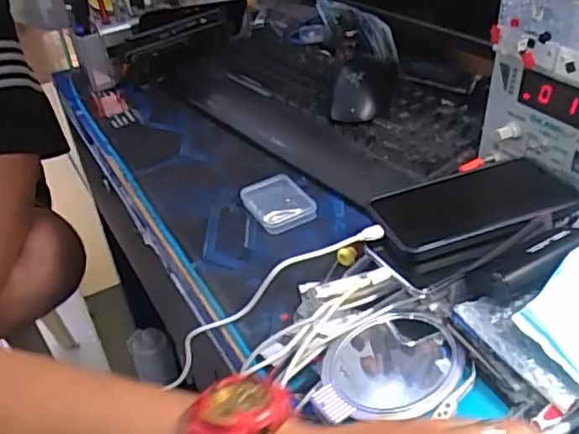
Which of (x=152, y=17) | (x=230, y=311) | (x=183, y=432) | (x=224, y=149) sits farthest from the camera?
(x=152, y=17)

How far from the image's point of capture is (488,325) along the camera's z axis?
0.421 meters

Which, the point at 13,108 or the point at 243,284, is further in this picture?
the point at 13,108

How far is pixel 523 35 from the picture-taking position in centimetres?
50.7

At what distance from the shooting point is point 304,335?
462 millimetres

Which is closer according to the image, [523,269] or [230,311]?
[523,269]

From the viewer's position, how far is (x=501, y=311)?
42.6cm

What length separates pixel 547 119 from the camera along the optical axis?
0.527m

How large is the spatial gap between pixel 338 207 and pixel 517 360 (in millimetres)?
254

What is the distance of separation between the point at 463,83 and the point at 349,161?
0.502 ft

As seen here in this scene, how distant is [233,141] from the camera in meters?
0.721

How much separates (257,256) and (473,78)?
1.046ft

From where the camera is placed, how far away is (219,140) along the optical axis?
721 millimetres

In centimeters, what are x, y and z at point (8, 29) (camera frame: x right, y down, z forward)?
(-40.9, -27.3, 88.2)

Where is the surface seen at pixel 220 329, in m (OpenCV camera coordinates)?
(-0.057, 0.093, 0.503)

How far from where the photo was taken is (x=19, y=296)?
33.05 inches

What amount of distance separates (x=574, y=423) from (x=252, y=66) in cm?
60.1

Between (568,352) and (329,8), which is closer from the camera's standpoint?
(568,352)

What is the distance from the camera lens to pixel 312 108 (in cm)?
72.5

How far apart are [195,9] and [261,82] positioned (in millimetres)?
169

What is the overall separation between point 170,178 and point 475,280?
0.364m

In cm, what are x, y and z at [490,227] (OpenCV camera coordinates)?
(15.5, 0.8, 47.6)

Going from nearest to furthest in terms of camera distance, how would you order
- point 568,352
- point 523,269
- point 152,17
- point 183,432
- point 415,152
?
point 183,432 → point 568,352 → point 523,269 → point 415,152 → point 152,17
